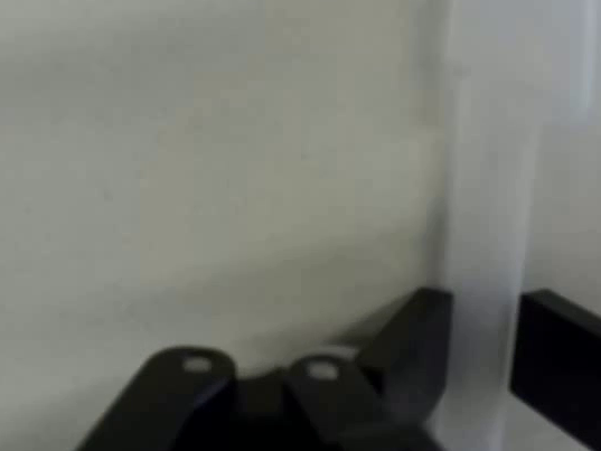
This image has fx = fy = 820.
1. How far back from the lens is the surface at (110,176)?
About 14 centimetres from the camera.
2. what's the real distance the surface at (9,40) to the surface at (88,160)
Close to 2 centimetres.
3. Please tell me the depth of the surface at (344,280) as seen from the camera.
The camera is 16 centimetres from the surface at (344,280).
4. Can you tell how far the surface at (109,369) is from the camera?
The surface at (109,369) sits about 16 centimetres away.
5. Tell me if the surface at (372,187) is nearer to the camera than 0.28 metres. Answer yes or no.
yes
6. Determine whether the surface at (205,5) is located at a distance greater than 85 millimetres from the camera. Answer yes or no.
yes
